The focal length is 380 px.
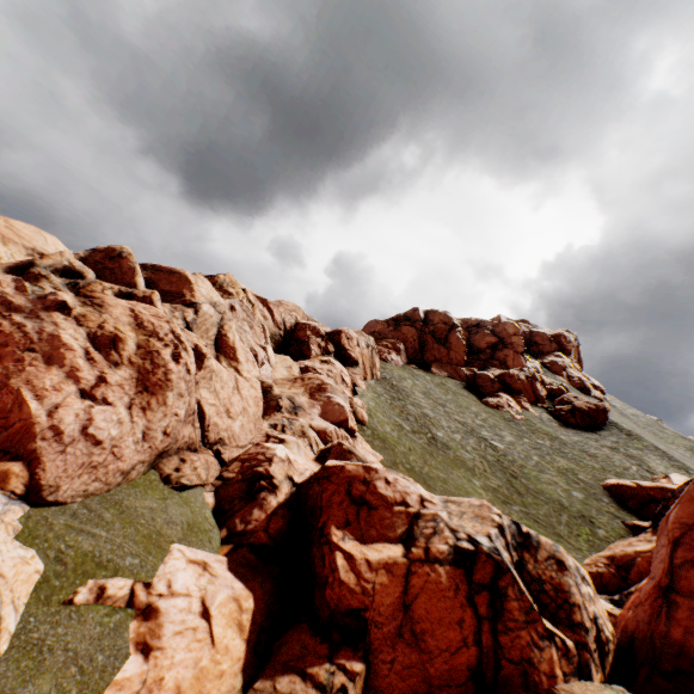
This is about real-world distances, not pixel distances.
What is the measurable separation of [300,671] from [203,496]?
20.4 feet

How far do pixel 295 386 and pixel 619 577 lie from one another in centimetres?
2369

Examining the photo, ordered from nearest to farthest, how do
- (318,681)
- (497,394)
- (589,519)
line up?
(318,681) < (589,519) < (497,394)

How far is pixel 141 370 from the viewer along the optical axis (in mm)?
12574

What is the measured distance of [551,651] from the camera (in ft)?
35.2

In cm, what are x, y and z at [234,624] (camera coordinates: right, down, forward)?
(-287, 706, 954)

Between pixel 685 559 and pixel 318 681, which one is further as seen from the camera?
pixel 685 559

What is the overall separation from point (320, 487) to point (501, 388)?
51.7m

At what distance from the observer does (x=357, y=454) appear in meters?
21.2

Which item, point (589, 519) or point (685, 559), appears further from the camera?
point (589, 519)

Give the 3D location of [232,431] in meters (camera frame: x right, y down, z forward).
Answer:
(-5.27, 3.90, 17.27)

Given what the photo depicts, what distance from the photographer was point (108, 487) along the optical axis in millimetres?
10607

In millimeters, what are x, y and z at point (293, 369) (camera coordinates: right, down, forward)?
(-4815, 2058, 33738)

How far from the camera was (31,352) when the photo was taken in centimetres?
1112

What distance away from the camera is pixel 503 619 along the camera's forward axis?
1080 centimetres

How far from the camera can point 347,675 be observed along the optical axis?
359 inches

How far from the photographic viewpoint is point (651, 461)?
45642 millimetres

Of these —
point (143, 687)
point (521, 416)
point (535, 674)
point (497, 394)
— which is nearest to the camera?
point (143, 687)

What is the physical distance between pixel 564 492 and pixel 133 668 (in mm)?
36974

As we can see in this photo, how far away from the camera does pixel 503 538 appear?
13.0 meters

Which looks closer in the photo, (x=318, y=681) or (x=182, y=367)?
(x=318, y=681)

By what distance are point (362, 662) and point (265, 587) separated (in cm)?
326

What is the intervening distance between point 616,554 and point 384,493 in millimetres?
21336
